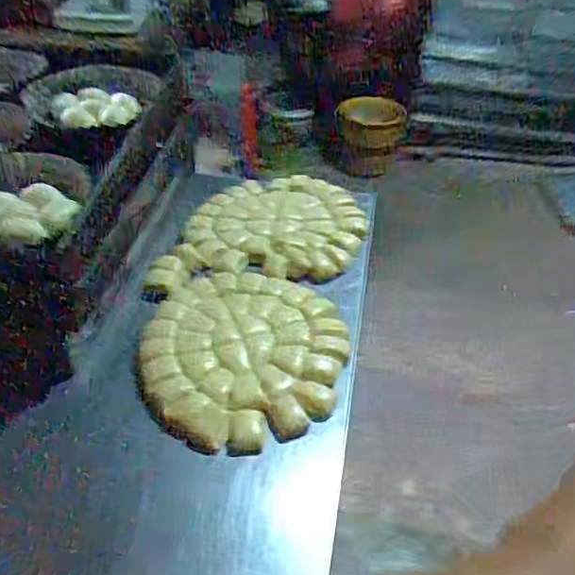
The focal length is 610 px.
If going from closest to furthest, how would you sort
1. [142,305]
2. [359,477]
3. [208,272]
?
[359,477], [142,305], [208,272]

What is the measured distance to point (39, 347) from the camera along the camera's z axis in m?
0.589

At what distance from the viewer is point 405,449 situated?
599 millimetres

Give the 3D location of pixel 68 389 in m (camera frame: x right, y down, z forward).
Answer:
(-0.208, 0.097, 0.582)

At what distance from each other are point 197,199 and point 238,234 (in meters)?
0.100

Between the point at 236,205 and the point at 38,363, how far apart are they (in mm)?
376

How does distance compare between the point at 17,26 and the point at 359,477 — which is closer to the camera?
the point at 359,477

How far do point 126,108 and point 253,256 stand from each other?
271mm

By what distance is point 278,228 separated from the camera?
832 millimetres

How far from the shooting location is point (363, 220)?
0.845m

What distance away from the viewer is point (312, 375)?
0.636m

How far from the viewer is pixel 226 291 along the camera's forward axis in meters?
0.724

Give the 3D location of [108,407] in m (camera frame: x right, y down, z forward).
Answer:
(-0.170, 0.114, 0.581)

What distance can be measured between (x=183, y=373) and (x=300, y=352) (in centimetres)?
12.6

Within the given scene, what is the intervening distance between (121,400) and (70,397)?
0.154 ft

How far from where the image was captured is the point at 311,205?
87.0 centimetres

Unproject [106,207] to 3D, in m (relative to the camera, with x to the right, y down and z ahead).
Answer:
(-0.220, -0.097, 0.750)

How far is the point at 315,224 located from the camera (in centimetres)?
83.7

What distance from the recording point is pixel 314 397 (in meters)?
0.617

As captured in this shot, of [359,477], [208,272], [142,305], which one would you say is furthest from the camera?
[208,272]

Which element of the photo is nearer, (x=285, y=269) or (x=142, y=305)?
(x=142, y=305)

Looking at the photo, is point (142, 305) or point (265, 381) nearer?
point (265, 381)

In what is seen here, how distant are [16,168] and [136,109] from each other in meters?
0.222
